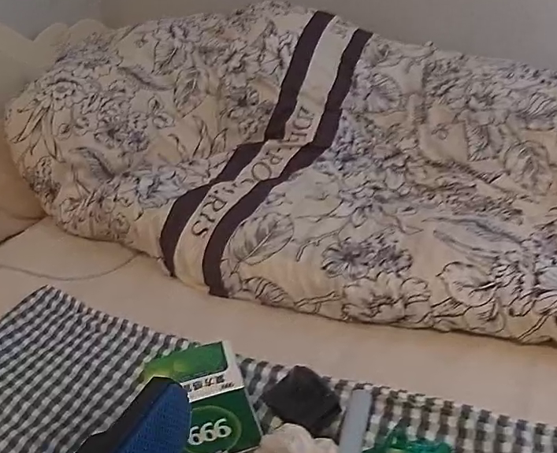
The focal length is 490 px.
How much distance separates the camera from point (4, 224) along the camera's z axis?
2.964ft

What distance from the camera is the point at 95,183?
87.4 centimetres

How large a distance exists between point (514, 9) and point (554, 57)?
0.16m

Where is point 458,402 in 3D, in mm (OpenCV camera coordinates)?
(169, 172, 426)

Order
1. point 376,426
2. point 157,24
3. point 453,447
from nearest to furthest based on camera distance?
point 453,447 → point 376,426 → point 157,24

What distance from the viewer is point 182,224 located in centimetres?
72.6

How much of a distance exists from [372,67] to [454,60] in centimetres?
17.9

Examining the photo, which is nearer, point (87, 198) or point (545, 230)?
point (545, 230)

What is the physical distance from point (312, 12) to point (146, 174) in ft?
1.65

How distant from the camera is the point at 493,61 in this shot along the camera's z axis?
2.895ft

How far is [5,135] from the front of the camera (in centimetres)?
96.7

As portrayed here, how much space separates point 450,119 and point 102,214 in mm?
629

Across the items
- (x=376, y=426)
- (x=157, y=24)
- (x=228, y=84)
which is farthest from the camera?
(x=157, y=24)

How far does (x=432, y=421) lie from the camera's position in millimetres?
423

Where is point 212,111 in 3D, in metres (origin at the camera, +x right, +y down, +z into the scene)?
(-0.135, -0.222, 0.933)

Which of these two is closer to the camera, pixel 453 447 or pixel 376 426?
pixel 453 447

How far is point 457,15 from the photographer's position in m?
1.10

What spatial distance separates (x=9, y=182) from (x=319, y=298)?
74.2 centimetres

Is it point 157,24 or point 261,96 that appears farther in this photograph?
point 157,24

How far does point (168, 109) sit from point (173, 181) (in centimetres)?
23.0

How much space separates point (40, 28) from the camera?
1445 mm

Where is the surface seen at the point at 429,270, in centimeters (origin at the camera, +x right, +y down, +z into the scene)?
(17.4, 5.1, 54.4)

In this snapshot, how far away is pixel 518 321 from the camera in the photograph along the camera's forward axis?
48.3 centimetres
